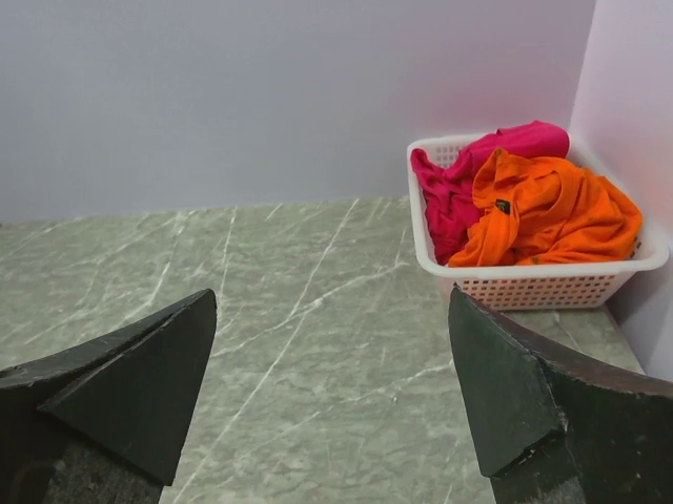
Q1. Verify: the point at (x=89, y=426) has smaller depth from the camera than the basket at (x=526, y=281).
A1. yes

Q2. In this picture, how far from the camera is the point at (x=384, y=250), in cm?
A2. 66 cm

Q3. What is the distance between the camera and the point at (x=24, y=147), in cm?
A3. 79 cm

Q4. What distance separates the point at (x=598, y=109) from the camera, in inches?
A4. 23 in

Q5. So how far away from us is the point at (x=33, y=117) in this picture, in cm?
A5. 75 cm

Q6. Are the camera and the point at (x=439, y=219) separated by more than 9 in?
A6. yes

